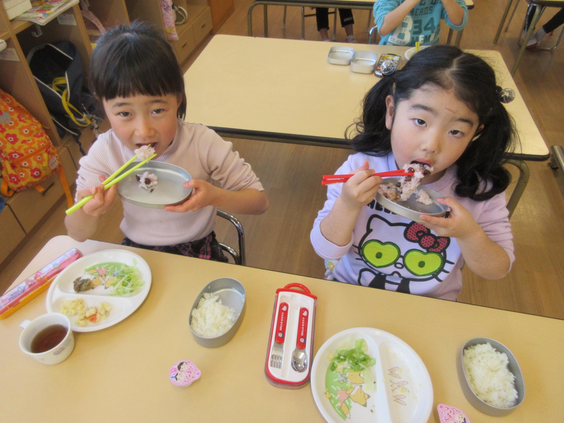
Looking at this picture, how long is the stainless steel plate seen at (x=159, y=190)? Tell me briefly. Answer: Roughly 13.3 cm.
Please tell me how long the divided plastic plate seen at (x=99, y=291) is. Tell me briefly. Answer: About 17.8 cm.
How long is the green chopsticks seen at (x=111, y=181) in actual size? Tell me briefly. Answer: Around 16.9 cm long.
